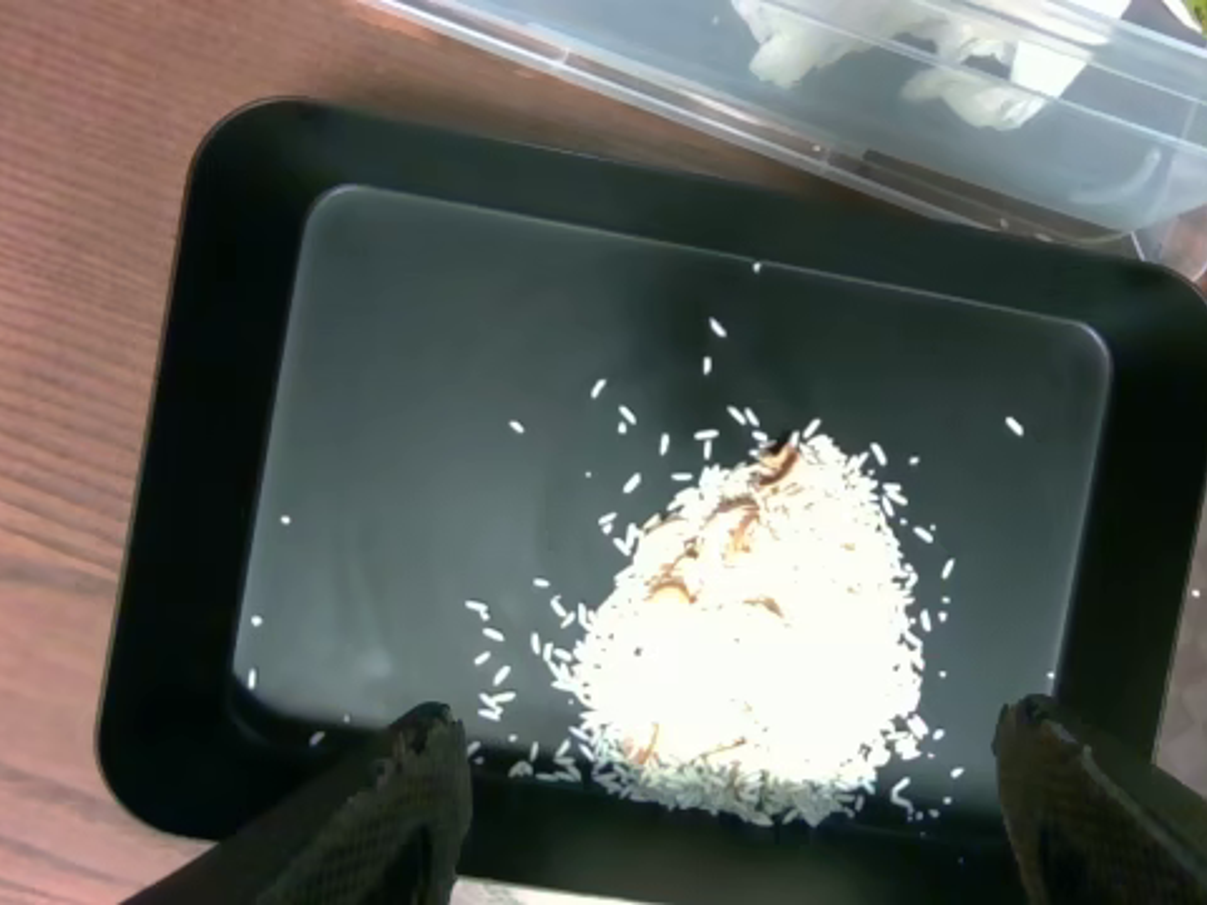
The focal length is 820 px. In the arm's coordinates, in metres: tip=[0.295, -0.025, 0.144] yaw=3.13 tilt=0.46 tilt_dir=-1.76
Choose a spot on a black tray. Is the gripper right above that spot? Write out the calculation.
Black tray: pixel (431, 275)
Spot straight below the gripper: (678, 565)
Gap right in the image ≈ -0.074 m
Gap up in the image ≈ 0.085 m
Image right, in the arm's axes = (cos(yaw), sin(yaw)) = (cos(3.13), sin(3.13)) = (-1.000, 0.012)
Image up, in the arm's axes = (-sin(yaw), cos(yaw)) = (-0.012, -1.000)
Move = gap right × image right + gap up × image up = -0.074 × (-1.000, 0.012) + 0.085 × (-0.012, -1.000) = (0.073, -0.086) m
Goal = tip + move = (0.295, -0.025) + (0.073, -0.086) = (0.368, -0.111) m
Length of the move = √(0.073² + (-0.086)²) = 0.113 m
Lined up (within 0.02 m)? 0.113 ≥ 0.02, so no
